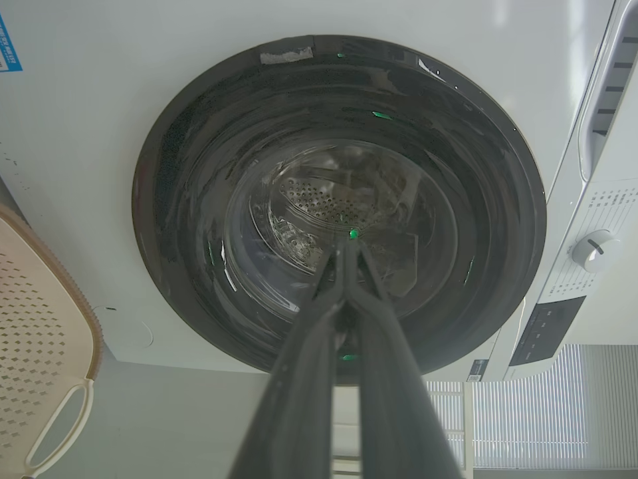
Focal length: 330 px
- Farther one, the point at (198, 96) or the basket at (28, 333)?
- The basket at (28, 333).
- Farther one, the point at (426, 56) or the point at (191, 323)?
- The point at (191, 323).
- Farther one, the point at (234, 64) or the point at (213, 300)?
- The point at (213, 300).
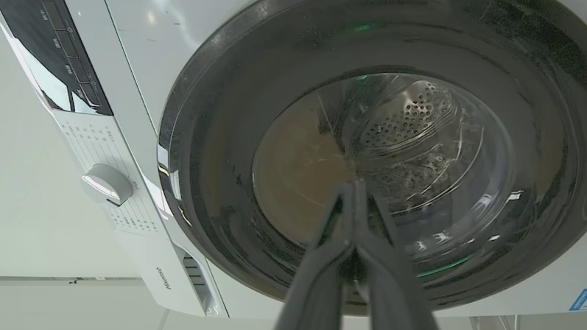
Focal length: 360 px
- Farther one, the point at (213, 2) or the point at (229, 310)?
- The point at (229, 310).
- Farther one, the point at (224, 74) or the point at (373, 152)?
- The point at (373, 152).
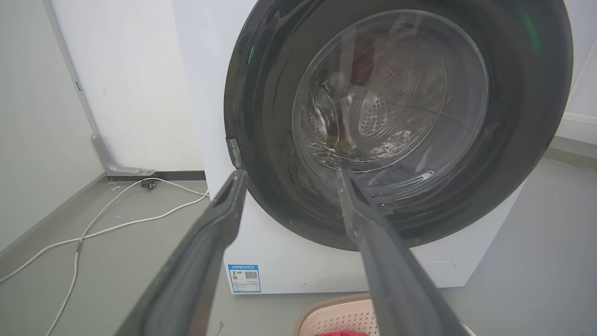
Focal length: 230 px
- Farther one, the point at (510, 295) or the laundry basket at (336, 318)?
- The point at (510, 295).
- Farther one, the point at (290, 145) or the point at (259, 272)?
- The point at (259, 272).
